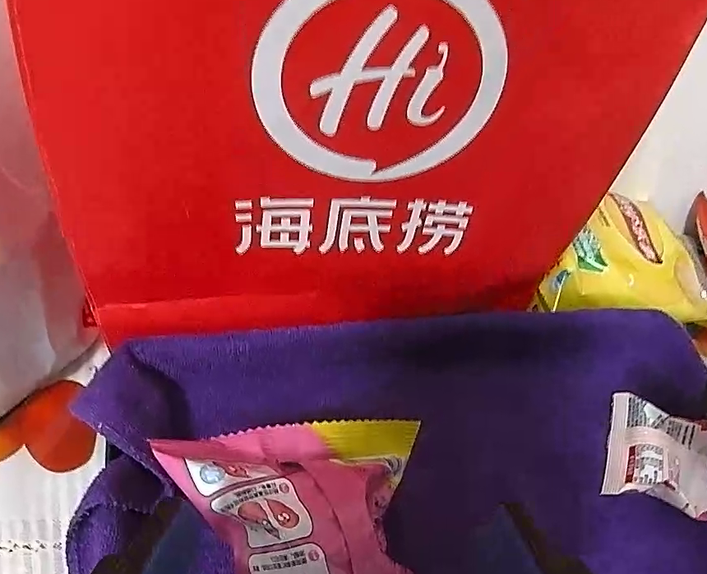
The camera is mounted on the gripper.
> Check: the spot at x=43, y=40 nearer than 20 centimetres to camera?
yes
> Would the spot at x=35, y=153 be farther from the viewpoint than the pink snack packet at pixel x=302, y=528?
yes
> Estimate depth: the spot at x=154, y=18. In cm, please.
~12 centimetres
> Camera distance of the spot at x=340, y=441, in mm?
~172 millimetres
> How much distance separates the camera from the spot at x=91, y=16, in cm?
~11 centimetres
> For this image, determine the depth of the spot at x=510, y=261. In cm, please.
~23 centimetres
